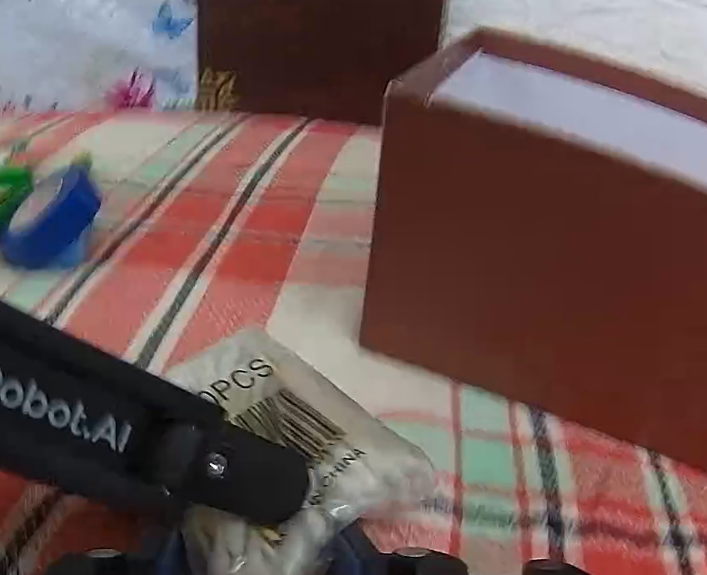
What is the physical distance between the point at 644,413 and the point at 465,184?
10.5 cm

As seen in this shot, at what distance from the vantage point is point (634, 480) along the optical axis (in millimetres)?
197

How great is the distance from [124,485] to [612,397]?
0.184m

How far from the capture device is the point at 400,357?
0.781 feet

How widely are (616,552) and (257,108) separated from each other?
45.4 centimetres

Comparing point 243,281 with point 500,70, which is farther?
point 500,70

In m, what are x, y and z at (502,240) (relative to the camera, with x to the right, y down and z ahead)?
(0.048, -0.016, 0.196)

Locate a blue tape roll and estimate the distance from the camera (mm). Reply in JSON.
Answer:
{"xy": [52, 217], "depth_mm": 260}

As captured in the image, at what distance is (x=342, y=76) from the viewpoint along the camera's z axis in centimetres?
49.8

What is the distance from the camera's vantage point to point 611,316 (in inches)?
7.58

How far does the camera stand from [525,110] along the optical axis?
33.9 cm

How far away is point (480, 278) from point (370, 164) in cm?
21.7

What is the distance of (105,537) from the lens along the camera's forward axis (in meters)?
0.150

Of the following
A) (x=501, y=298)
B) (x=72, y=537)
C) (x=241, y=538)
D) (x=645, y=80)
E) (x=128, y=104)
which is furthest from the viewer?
(x=128, y=104)

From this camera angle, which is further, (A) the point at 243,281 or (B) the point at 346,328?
(A) the point at 243,281

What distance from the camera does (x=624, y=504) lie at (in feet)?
0.610

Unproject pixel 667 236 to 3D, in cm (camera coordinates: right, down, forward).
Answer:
(9.5, -1.8, 17.0)

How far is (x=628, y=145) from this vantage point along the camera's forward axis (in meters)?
0.325
